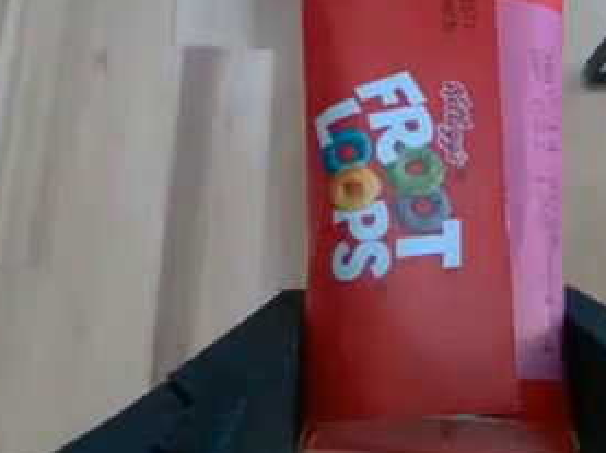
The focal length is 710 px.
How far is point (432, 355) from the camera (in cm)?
8.9
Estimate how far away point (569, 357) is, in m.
0.09
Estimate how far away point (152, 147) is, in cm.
33.4
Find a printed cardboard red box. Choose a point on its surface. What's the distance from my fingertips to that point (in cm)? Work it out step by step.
Where the fingertips would meet: at (435, 316), depth ≈ 10.9 cm
Printed cardboard red box: at (432, 44), depth ≈ 10.2 cm
Ahead = object depth − fingertip depth = 10.2 − 10.9 = -0.7 cm
Right of the fingertips ≈ -0.1 cm
Down from the fingertips ≈ -4.0 cm
Distance = √(ahead² + right² + down²) = √((-0.7)² + (-0.1)² + (-4.0)²) = 4.1 cm
